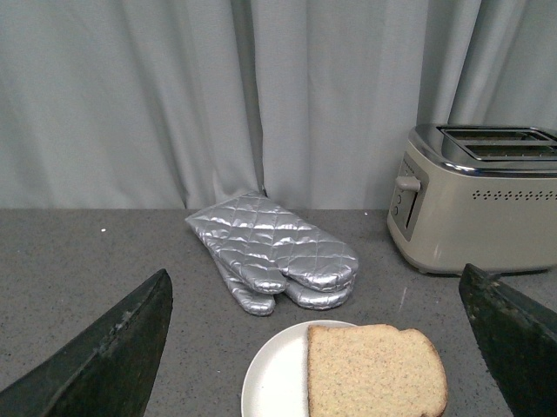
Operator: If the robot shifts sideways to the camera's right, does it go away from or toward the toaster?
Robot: toward
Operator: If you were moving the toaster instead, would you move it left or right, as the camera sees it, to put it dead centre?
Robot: left
